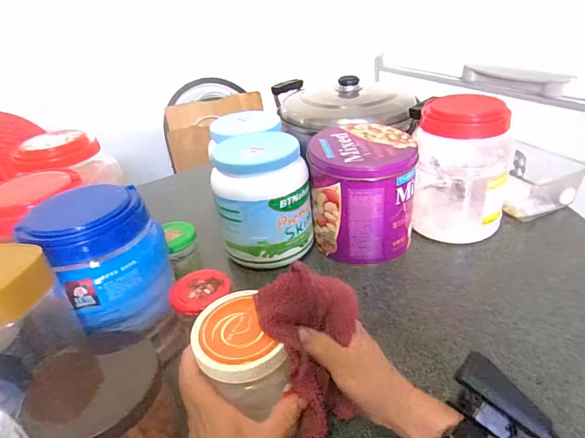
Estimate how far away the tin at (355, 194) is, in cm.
60.7
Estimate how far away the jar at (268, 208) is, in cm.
59.9
